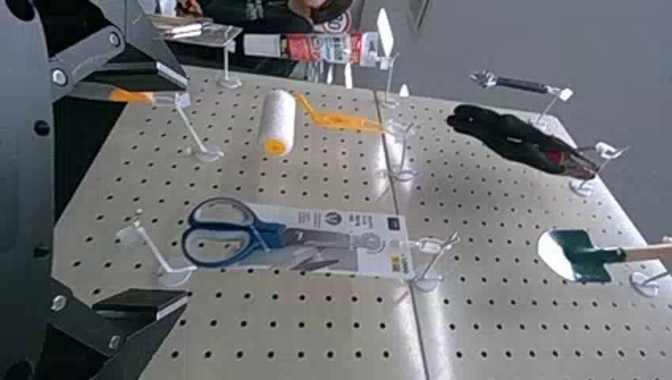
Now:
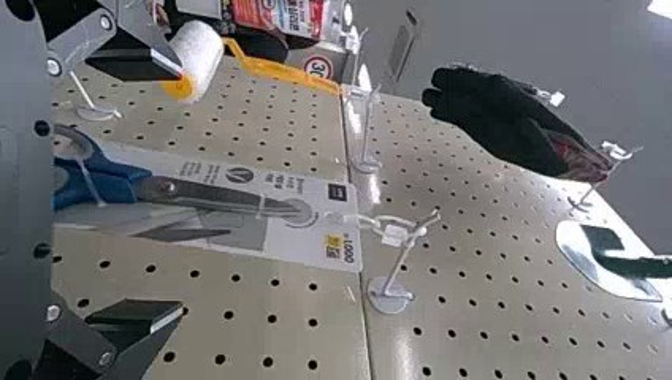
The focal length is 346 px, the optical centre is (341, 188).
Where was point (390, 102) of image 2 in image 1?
[420, 106]
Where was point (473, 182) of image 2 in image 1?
[488, 179]
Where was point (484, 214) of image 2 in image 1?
[496, 207]
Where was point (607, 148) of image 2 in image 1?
[599, 148]
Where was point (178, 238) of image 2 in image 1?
[313, 268]
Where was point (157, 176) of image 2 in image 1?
[290, 228]
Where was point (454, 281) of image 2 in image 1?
[471, 264]
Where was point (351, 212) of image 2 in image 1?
[403, 239]
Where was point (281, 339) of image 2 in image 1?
[362, 311]
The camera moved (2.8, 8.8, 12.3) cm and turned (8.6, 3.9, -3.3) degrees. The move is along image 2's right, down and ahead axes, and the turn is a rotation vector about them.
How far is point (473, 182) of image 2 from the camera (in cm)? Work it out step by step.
Same point in image 1: (488, 179)
Lens distortion: small
With the camera's turn undone = (488, 179) rotated by (-8.6, -3.9, 3.3) degrees = (461, 238)
Parallax in y = 238 − 182 = 56 px
Pixels from centre = 238 − 188 = 50 px
Depth = (focal length × move down − pixels from centre × move ahead) ÷ parallax = (346 × 8.8 − 50 × 12.3) ÷ 56 = (3044.8 − 615) ÷ 56 = 2429.8 ÷ 56 = 43.4 cm
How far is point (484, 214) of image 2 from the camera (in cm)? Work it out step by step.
Same point in image 1: (496, 207)
Lens distortion: small
With the camera's turn undone = (496, 207) rotated by (-8.6, -3.9, 3.3) degrees = (469, 267)
Parallax in y = 267 − 214 = 53 px
Pixels from centre = 267 − 188 = 79 px
Depth = (focal length × move down − pixels from centre × move ahead) ÷ parallax = (346 × 8.8 − 79 × 12.3) ÷ 53 = (3044.8 − 971.7) ÷ 53 = 2073.1 ÷ 53 = 39.1 cm
